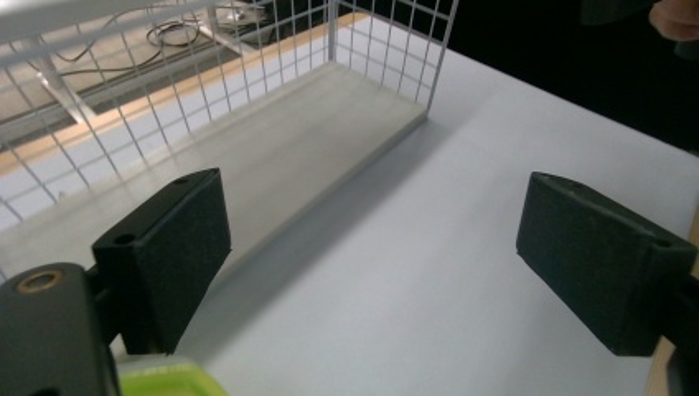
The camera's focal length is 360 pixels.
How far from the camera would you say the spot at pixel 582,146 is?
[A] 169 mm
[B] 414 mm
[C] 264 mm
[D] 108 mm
B

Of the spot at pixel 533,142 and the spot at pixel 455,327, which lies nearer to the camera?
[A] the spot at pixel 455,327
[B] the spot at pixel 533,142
A

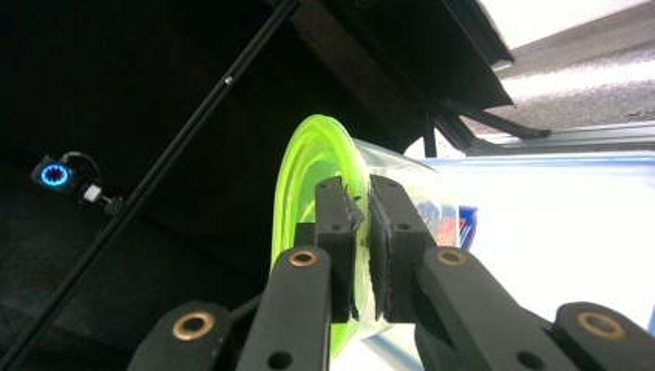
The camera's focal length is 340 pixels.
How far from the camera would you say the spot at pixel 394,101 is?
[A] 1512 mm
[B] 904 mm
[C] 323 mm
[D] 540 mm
A

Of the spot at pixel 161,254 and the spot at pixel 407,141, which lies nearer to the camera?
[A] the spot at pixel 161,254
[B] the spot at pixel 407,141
A

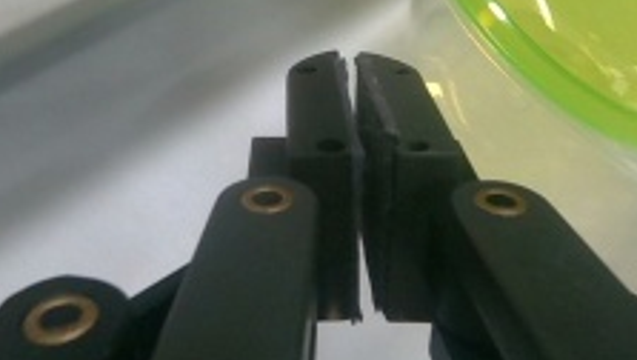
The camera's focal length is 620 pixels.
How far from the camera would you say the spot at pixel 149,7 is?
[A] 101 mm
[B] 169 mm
B

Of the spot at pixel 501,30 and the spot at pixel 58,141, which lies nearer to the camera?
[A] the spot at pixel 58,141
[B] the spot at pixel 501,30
B

